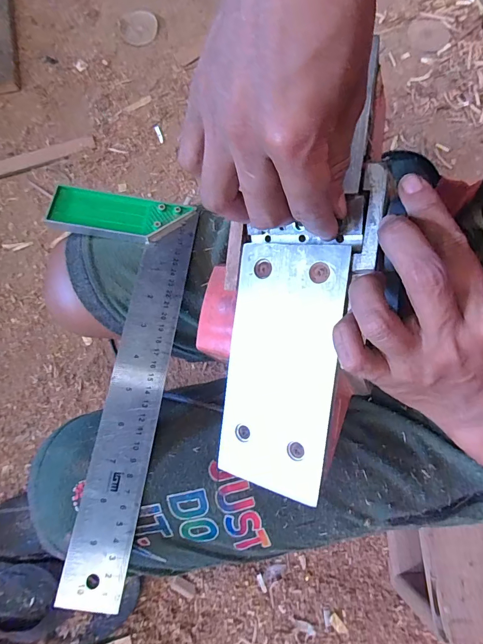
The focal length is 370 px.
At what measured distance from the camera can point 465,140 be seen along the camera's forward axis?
78.5 cm

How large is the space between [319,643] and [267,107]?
0.714 meters

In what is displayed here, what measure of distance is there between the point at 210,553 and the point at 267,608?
1.386 ft

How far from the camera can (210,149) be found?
0.183m

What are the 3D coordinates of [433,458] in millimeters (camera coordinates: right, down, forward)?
(156, 111, 299)

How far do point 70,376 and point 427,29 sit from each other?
3.545ft

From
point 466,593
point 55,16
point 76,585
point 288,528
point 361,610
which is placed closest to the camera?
point 76,585

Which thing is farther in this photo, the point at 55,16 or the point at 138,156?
the point at 55,16

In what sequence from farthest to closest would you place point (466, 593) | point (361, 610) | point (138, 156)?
1. point (138, 156)
2. point (361, 610)
3. point (466, 593)

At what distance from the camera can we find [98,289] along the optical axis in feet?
1.019

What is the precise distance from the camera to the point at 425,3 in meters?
0.859

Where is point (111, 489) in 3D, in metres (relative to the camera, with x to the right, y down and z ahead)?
(-0.089, 0.114, 0.251)

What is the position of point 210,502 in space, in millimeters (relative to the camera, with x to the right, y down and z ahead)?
(-22, 126, 256)

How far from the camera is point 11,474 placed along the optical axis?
618mm

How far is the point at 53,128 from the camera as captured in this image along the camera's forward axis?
77.4 cm

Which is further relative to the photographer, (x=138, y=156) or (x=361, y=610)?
(x=138, y=156)

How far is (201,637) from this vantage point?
56.2 cm

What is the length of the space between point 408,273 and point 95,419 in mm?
246

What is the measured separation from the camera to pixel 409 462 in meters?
0.293

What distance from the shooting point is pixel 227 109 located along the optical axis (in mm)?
159

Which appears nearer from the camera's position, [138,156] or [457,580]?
[457,580]

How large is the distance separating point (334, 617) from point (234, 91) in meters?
0.700

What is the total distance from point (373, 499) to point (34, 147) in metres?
0.867
